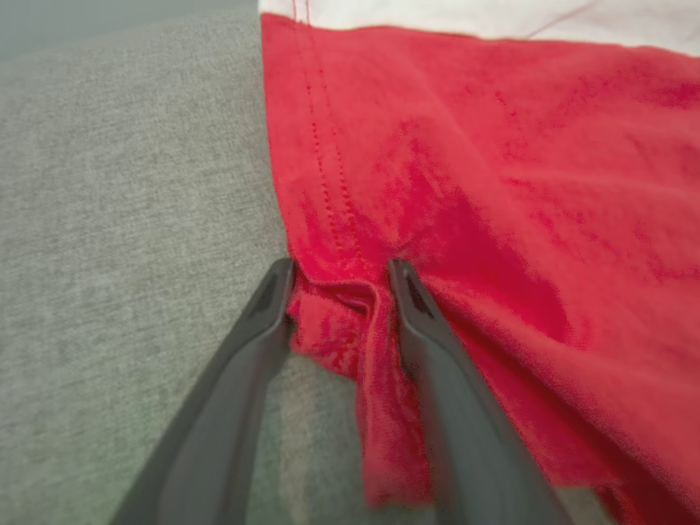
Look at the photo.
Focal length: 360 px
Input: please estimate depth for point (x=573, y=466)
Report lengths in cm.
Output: 7.7 cm.
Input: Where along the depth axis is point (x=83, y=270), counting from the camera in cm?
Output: 9.0 cm.
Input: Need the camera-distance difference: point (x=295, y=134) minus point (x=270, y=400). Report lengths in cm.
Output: 2.6 cm.
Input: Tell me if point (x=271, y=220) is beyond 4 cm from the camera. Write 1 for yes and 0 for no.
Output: 1
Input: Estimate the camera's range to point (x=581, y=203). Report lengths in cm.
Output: 10.0 cm.
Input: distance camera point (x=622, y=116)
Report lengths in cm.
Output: 11.7 cm.
